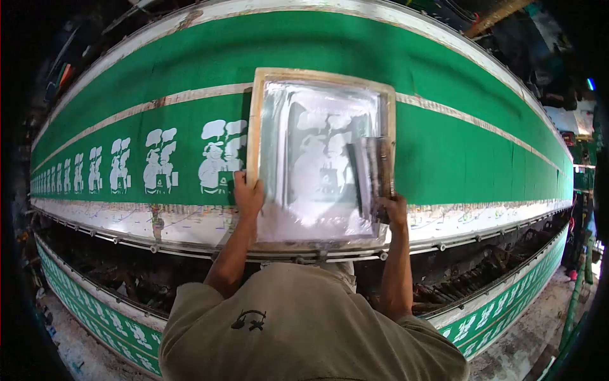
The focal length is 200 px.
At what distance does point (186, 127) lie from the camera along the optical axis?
1.905 feet

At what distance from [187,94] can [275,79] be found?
37.4 centimetres

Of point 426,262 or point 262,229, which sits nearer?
point 262,229

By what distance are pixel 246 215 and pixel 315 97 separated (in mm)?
403

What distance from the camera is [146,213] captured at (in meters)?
0.586

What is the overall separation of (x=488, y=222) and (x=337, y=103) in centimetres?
99.0

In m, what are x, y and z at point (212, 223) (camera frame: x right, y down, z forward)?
(-0.347, 0.096, 0.615)

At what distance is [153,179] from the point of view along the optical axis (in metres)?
0.577

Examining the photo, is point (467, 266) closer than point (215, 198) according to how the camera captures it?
No

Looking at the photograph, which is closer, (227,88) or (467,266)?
(227,88)

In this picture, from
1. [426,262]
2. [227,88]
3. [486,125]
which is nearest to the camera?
[227,88]

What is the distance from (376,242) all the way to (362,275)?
1074 millimetres

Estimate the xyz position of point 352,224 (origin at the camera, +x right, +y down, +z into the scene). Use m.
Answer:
(0.138, 0.095, 0.645)

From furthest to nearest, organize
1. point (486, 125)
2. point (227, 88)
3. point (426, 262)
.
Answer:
1. point (426, 262)
2. point (486, 125)
3. point (227, 88)

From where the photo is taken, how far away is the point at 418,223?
68.8 cm

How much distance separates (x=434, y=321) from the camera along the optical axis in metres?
0.785

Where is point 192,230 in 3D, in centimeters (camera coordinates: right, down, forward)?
(-43.6, 12.6, 61.2)

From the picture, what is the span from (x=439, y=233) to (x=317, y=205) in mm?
556

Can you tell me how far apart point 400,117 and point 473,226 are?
0.648 m

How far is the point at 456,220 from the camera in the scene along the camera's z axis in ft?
2.310

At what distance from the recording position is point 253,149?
0.521m

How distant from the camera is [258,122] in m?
0.513

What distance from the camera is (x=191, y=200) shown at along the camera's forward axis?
0.609 m
